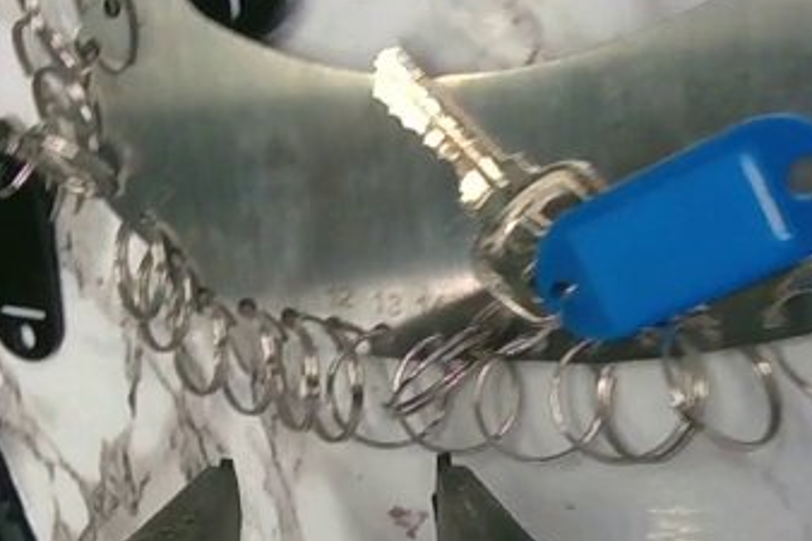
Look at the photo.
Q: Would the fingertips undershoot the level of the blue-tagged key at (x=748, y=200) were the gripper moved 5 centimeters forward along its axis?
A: no
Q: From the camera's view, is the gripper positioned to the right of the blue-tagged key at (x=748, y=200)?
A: no
